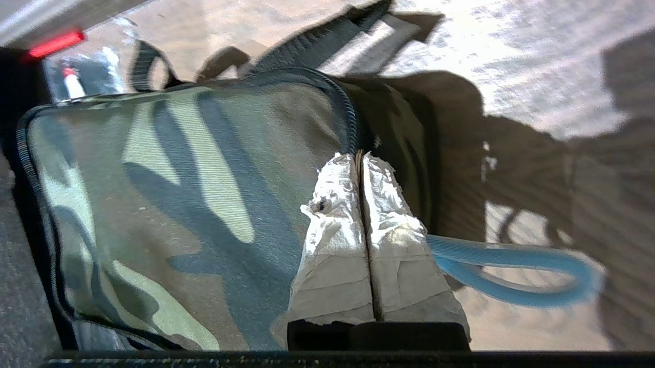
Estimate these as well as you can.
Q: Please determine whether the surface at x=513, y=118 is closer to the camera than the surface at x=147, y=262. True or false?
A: False
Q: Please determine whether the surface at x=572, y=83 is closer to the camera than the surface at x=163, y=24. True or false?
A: True
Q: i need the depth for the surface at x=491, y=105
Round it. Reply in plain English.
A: Somewhere near 25 cm.
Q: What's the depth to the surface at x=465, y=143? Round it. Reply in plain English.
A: Approximately 26 cm.
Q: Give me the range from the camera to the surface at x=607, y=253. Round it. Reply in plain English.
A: 23 cm or so.
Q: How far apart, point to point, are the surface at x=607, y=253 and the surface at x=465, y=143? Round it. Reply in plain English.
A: Somewhere around 12 cm.
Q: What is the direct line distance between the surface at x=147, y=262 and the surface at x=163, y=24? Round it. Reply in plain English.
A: Just about 32 cm.
